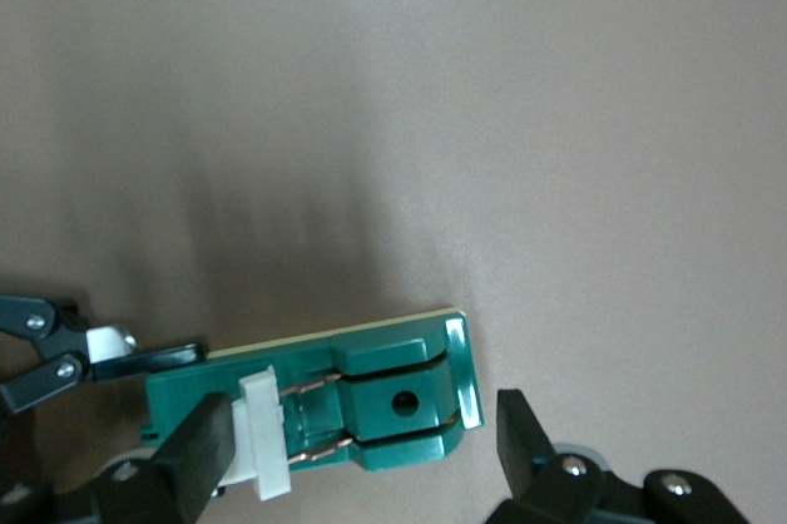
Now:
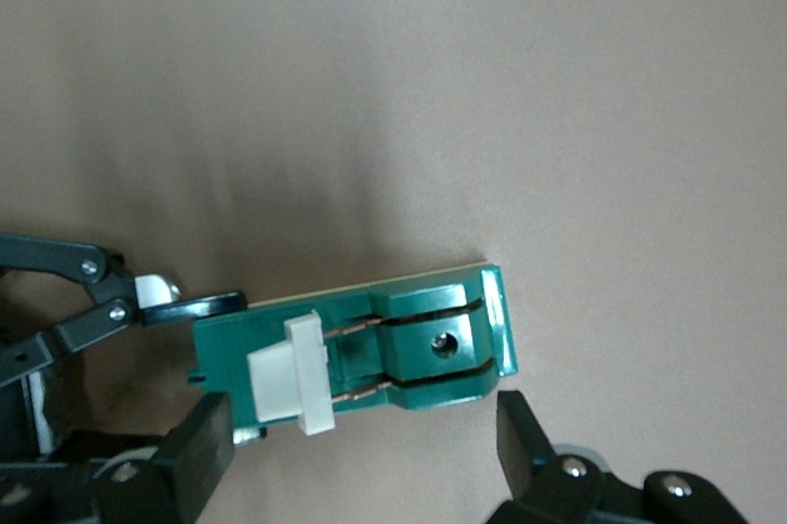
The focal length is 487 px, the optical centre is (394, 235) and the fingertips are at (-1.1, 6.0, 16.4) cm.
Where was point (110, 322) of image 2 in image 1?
[58, 380]
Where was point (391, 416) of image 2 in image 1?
[354, 472]
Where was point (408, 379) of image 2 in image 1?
[367, 438]
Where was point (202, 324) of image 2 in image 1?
[156, 378]
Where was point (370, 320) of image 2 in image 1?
[330, 375]
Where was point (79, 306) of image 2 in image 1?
[27, 363]
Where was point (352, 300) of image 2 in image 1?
[313, 353]
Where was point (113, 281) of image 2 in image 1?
[63, 335]
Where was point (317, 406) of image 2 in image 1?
[272, 469]
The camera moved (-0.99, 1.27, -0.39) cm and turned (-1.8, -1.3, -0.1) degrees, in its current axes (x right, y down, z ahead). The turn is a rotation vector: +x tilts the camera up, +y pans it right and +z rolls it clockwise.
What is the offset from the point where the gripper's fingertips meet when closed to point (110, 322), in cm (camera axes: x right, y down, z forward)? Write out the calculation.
Match in image 1: (58, 380)
Lens distortion: small
Corrected for the turn = (58, 380) rotated by (1.8, 1.3, 0.1) degrees = (77, 361)
Parallax in y = 361 - 322 = 39 px
Pixels from centre = 361 - 235 = 126 px
Depth = (focal length * move down - pixels from centre * move ahead) / parallax = (487 * 1.27 - 126 * (-0.39)) / 39 = (618.49 - (-49.14)) / 39 = 667.63 / 39 = 17.1 cm
Right of the camera = (x - centre x) * depth / focal length = (110 - 394) * 17.1 / 487 = -10.0 cm
Down from the camera = (y - centre y) * depth / focal length = (322 - 235) * 17.1 / 487 = 3.1 cm
Offset = (right, down, depth) - fingertips = (-10.0, 3.1, 17.1) - (-1.1, 6.0, 16.4) = (-8.9, -2.9, 0.7) cm
If I closed now, would that point be between the fingertips? no
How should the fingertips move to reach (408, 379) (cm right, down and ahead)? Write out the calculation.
Match in image 1: (367, 438)
Lens distortion: small
Corrected for the turn = (367, 438) rotated by (1.8, 1.3, 0.1) degrees = (378, 420)
Parallax in y = 420 - 379 = 41 px
Pixels from centre = 420 - 235 = 185 px
Depth = (focal length * move down - pixels from centre * move ahead) / parallax = (487 * 1.27 - 185 * (-0.39)) / 41 = (618.49 - (-72.15)) / 41 = 690.64 / 41 = 16.8 cm
Right of the camera = (x - centre x) * depth / focal length = (408 - 394) * 16.8 / 487 = 0.5 cm
Down from the camera = (y - centre y) * depth / focal length = (379 - 235) * 16.8 / 487 = 5.0 cm
Offset = (right, down, depth) - fingertips = (0.5, 5.0, 16.8) - (-1.1, 6.0, 16.4) = (1.6, -1.0, 0.4) cm
If I closed now, would that point be between the fingertips? maybe
